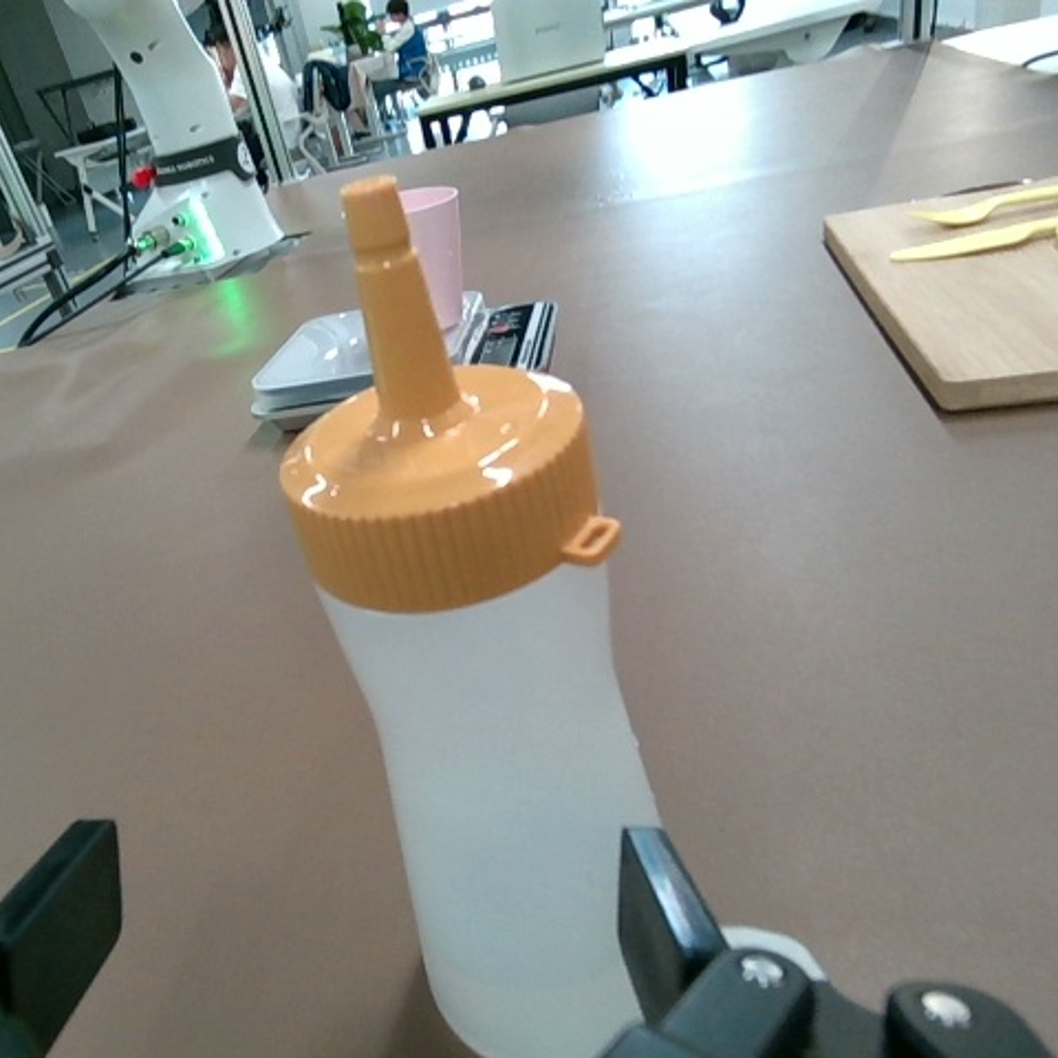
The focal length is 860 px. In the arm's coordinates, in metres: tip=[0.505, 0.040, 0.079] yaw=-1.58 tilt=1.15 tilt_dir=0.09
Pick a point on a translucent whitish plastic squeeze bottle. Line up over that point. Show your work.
Translucent whitish plastic squeeze bottle: pixel (459, 541)
Spot straight below the gripper: (456, 1025)
Offset right in the picture ~ 0.031 m
Offset up in the picture ~ -0.002 m
Picture right, in the arm's axes = (cos(yaw), sin(yaw)) = (cos(-1.58), sin(-1.58)) = (-0.009, -1.000)
Picture up, in the arm's axes = (-sin(yaw), cos(yaw)) = (1.000, -0.009)
Move = offset right * picture right + offset up * picture up = 0.031 * (-0.009, -1.000) + (-0.002) * (1.000, -0.009) = (-0.002, -0.031) m
Target = tip + move = (0.505, 0.040) + (-0.002, -0.031) = (0.503, 0.009) m
Length of the move = sqrt((-0.002)**2 + (-0.031)**2) = 0.031 m
Lined up before the move (within 0.02 m)? 0.031 >= 0.02, so no
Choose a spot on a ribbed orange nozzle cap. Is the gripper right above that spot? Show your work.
Ribbed orange nozzle cap: pixel (439, 490)
Spot straight below the gripper: (456, 1025)
Offset right in the picture ~ 0.030 m
Offset up in the picture ~ 0.001 m
Picture right, in the arm's axes = (cos(yaw), sin(yaw)) = (cos(-1.58), sin(-1.58)) = (-0.009, -1.000)
Picture up, in the arm's axes = (-sin(yaw), cos(yaw)) = (1.000, -0.009)
Move = offset right * picture right + offset up * picture up = 0.030 * (-0.009, -1.000) + 0.001 * (1.000, -0.009) = (0.001, -0.030) m
Target = tip + move = (0.505, 0.040) + (0.001, -0.030) = (0.506, 0.010) m
Length of the move = sqrt(0.001**2 + (-0.030)**2) = 0.030 m
Lined up (within 0.02 m)? 0.030 >= 0.02, so no
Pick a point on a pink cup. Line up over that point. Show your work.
Pink cup: pixel (430, 208)
Spot straight below the gripper: (456, 1025)
Offset right in the picture ~ 0.026 m, after correcting for the viewing angle (in raw pixels, the point is left of the landing spot)
Offset up in the picture ~ 0.444 m
Picture right, in the arm's axes = (cos(yaw), sin(yaw)) = (cos(-1.58), sin(-1.58)) = (-0.009, -1.000)
Picture up, in the arm's axes = (-sin(yaw), cos(yaw)) = (1.000, -0.009)
Move = offset right * picture right + offset up * picture up = 0.026 * (-0.009, -1.000) + 0.444 * (1.000, -0.009) = (0.444, -0.030) m
Target = tip + move = (0.505, 0.040) + (0.444, -0.030) = (0.949, 0.010) m
Length of the move = sqrt(0.444**2 + (-0.030)**2) = 0.445 m
Lined up before the move (within 0.02 m)? 0.445 >= 0.02, so no
